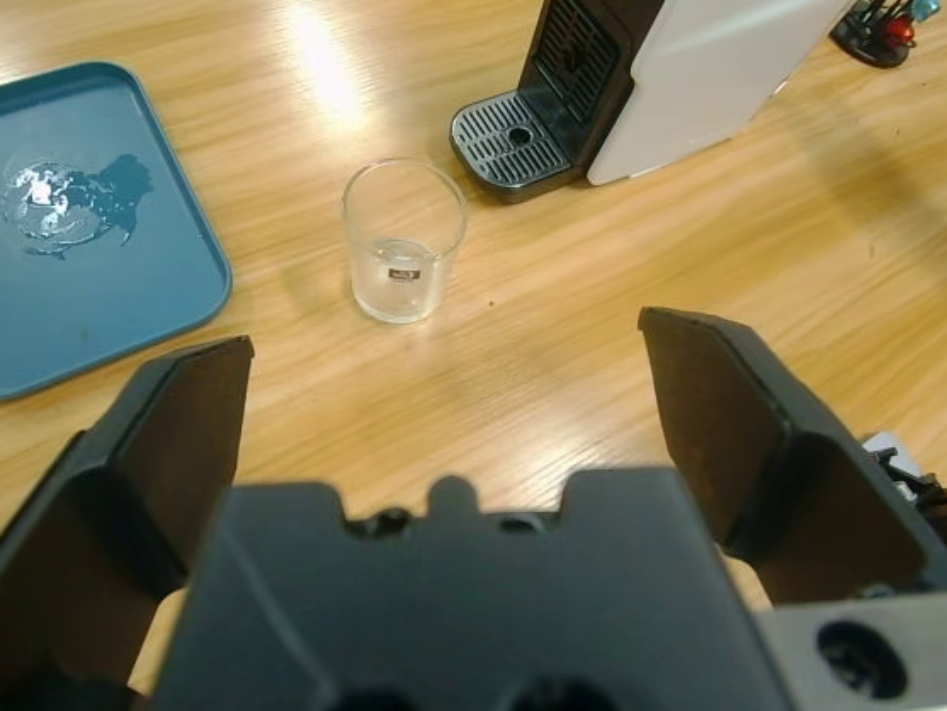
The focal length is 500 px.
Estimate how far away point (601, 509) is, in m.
0.053
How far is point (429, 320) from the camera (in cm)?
35.2
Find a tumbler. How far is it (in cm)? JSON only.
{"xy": [403, 240], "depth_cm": 37.1}
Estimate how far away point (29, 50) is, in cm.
38.0
